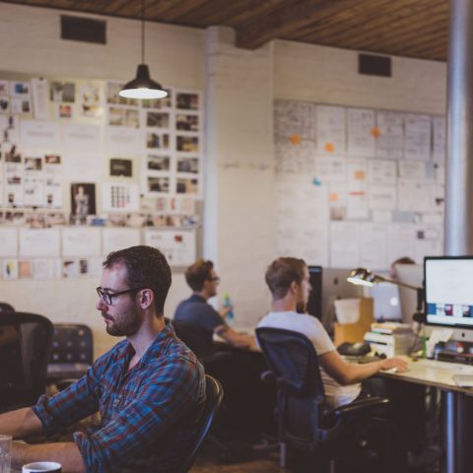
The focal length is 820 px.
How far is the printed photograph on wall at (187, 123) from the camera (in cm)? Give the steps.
Edge pixels: (175, 122), (199, 122)
Physical size ~ 19.4 cm
Apparent size = 199 - 175 = 24 px
Depth = focal length * physical size / apparent size = 820 * 19.4 / 24 = 662.8 cm
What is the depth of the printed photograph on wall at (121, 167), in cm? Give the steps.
Edge pixels: (109, 167), (132, 167)
Physical size ~ 18.5 cm
Apparent size = 132 - 109 = 23 px
Depth = focal length * physical size / apparent size = 820 * 18.5 / 23 = 659.6 cm
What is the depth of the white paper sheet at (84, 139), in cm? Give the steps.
Edge pixels: (63, 137), (101, 138)
Physical size ~ 29.2 cm
Apparent size = sqrt((101 - 63)**2 + (138 - 137)**2) = 38 px
Depth = focal length * physical size / apparent size = 820 * 29.2 / 38 = 630.1 cm
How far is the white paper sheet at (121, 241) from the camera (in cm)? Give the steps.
Edge pixels: (102, 242), (141, 242)
Physical size ~ 30.4 cm
Apparent size = 141 - 102 = 39 px
Depth = focal length * physical size / apparent size = 820 * 30.4 / 39 = 639.2 cm
